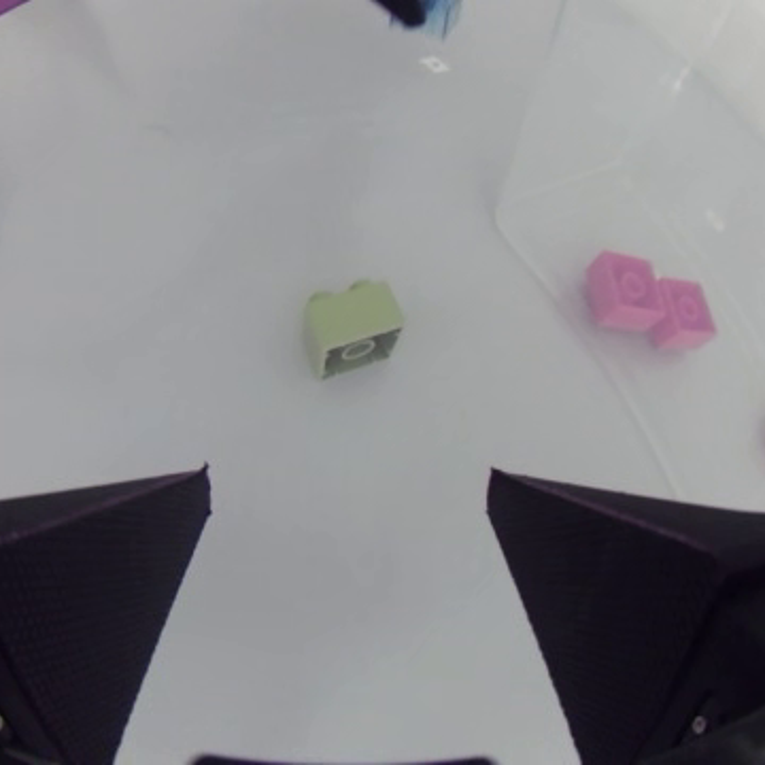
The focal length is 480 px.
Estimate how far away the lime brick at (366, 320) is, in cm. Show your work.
Physical size ≈ 3.4 cm
Opposite edges: (307, 340), (400, 309)
Size in the image = √((400 - 307)² + (340 - 309)²) = 98 px
Depth = focal length × physical size / size in the image = 480 × 3.4 / 98 = 16.7 cm
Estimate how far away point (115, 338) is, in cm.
18.6
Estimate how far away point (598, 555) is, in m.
0.062
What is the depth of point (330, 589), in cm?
15.9
